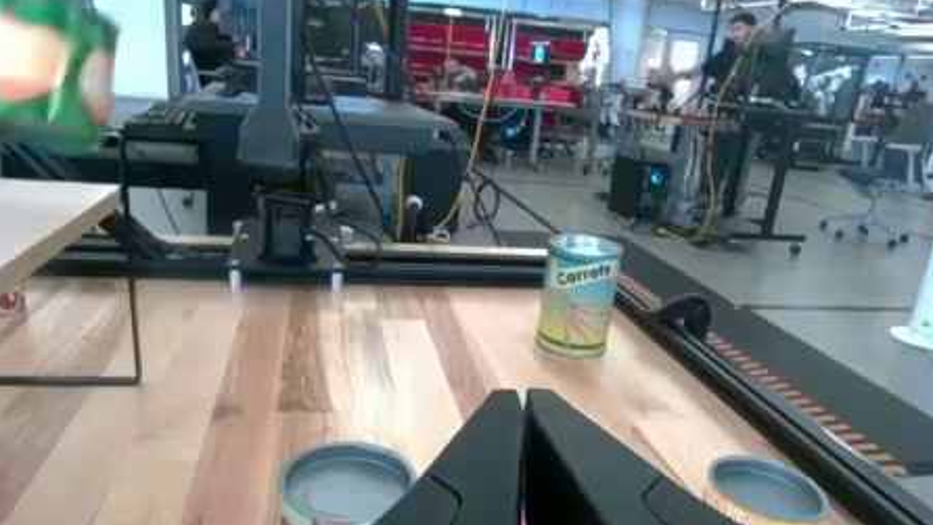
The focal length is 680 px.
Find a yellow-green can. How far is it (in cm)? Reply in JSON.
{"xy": [582, 256], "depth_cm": 59.8}
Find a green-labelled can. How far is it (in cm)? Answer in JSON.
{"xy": [34, 47], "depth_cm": 30.1}
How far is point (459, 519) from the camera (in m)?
0.063
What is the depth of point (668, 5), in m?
4.738
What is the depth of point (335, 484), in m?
0.322
